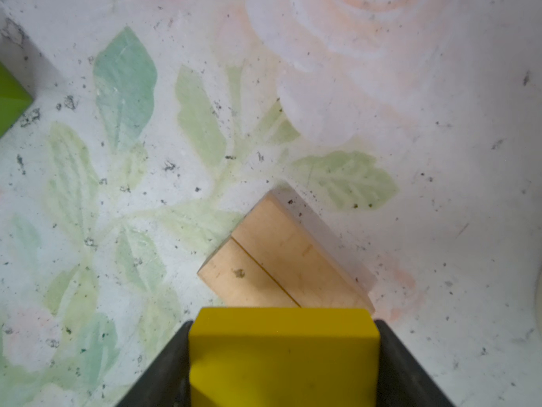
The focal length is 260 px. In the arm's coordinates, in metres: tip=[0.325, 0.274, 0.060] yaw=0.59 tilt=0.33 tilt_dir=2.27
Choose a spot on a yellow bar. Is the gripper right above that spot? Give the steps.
Yellow bar: pixel (284, 352)
Where the gripper would land: (281, 336)
Error right in the picture ≈ 0.001 m
Error up in the picture ≈ 0.007 m, ignoring height (the point only appears below the landing spot because of the viewpoint)
Picture right, in the arm's axes = (cos(yaw), sin(yaw)) = (cos(0.59), sin(0.59)) = (0.831, 0.556)
Picture up, in the arm's axes = (-sin(yaw), cos(yaw)) = (-0.556, 0.831)
Move = error right * picture right + error up * picture up = 0.001 * (0.831, 0.556) + 0.007 * (-0.556, 0.831) = (-0.003, 0.006) m
New position = tip + move = (0.325, 0.274) + (-0.003, 0.006) = (0.322, 0.280) m
Length of the move = sqrt((-0.003)^2 + 0.006^2) = 0.007 m
Lined up (within 0.02 m)? 0.007 < 0.02, so yes
